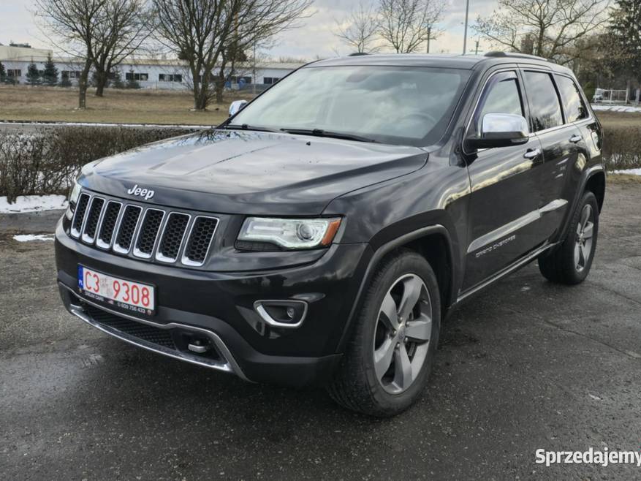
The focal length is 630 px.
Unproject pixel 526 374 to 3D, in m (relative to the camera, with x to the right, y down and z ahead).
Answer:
(1.21, 0.79, 3.67)

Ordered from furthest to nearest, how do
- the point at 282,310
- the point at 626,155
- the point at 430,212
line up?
the point at 626,155
the point at 430,212
the point at 282,310

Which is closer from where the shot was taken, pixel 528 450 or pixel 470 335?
pixel 528 450

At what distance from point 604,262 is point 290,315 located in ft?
15.8

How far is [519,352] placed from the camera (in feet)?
13.1

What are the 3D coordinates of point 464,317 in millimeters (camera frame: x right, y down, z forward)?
(1060, 567, 4606)

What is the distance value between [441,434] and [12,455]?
1.93m

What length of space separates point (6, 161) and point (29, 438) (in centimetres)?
570

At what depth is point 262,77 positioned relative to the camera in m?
76.9

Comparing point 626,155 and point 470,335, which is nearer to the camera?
point 470,335

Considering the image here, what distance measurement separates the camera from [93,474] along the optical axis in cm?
259

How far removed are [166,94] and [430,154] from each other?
58.0m

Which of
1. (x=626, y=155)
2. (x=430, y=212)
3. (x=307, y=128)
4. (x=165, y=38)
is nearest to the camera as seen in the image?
(x=430, y=212)

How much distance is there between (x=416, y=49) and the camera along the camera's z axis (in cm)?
3961

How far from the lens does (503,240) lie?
3.89 metres

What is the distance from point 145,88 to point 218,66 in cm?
3741

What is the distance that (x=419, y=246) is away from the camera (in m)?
3.21

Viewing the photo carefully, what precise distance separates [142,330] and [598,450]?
2.17 m

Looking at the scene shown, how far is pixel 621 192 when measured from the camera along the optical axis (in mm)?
11304

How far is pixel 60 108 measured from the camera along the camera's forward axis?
37.1 metres

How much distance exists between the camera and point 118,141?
8344 mm

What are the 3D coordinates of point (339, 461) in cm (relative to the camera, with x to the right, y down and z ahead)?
(8, 97, 274)

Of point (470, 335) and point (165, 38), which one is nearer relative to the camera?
point (470, 335)
